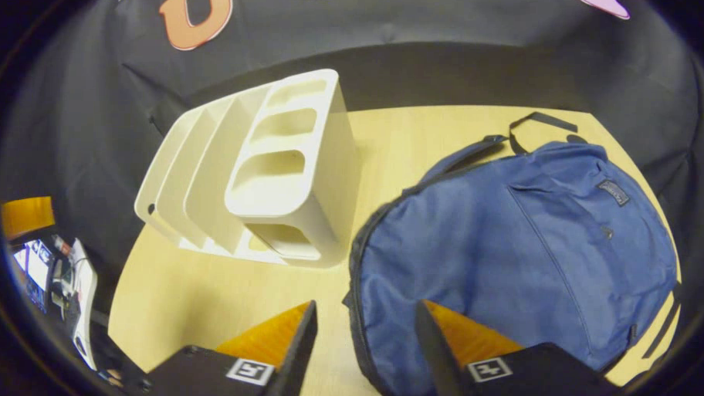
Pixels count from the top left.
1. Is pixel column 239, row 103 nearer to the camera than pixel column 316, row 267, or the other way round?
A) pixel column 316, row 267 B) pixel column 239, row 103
A)
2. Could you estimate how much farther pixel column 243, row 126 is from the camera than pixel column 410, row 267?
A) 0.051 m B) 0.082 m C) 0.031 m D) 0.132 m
D)
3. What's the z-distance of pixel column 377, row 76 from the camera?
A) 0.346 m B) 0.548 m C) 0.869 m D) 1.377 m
B)
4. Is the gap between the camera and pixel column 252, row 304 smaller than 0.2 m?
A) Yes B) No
B)
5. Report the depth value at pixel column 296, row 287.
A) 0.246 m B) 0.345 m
B)
